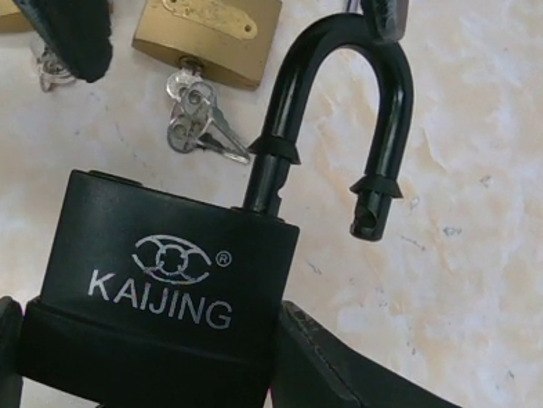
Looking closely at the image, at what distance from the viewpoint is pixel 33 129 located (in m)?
0.27

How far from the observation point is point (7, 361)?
11.4 centimetres

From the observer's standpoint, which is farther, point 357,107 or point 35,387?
point 357,107

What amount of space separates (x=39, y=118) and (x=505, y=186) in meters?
0.25

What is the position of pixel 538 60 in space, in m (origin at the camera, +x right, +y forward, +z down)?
(0.153, 0.382, -0.083)

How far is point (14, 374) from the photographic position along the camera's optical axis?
0.12m

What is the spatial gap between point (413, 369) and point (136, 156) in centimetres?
17.3

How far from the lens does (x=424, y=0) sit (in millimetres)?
366

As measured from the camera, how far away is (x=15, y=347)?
0.395 ft

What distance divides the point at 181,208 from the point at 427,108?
25.1 cm

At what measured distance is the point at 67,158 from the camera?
0.27m

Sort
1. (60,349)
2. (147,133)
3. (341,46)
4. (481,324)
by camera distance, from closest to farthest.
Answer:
(60,349) < (341,46) < (147,133) < (481,324)

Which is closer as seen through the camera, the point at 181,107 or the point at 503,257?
the point at 181,107

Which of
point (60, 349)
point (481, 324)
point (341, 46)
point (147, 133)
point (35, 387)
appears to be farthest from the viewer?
point (481, 324)

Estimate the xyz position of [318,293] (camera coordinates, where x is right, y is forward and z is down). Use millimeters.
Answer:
(22, 300, 44)

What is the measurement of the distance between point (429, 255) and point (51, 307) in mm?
241

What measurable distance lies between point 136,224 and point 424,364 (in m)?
0.23

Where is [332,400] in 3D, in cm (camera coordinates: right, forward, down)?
(0.9, 9.6, 3.1)

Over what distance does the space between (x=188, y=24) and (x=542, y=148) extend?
0.21 m

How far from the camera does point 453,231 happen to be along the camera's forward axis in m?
0.34

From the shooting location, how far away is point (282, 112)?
0.455 feet

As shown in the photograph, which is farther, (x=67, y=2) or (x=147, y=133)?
(x=147, y=133)

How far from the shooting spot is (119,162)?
282 millimetres
